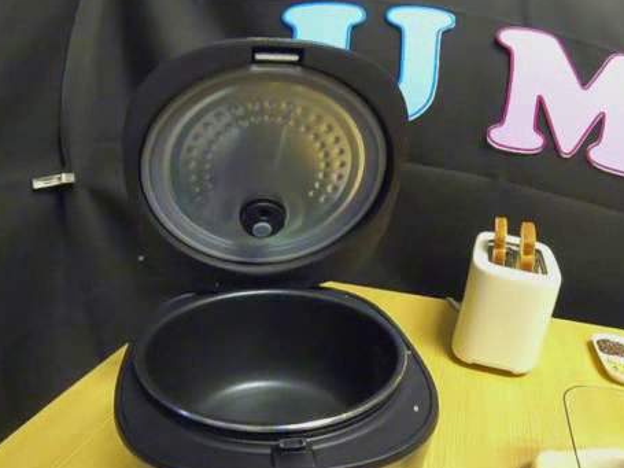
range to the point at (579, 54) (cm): 67.9
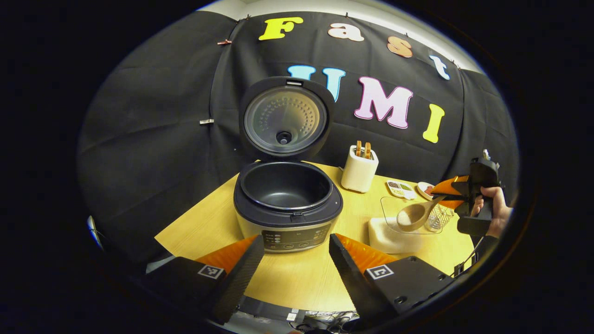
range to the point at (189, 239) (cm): 27.1
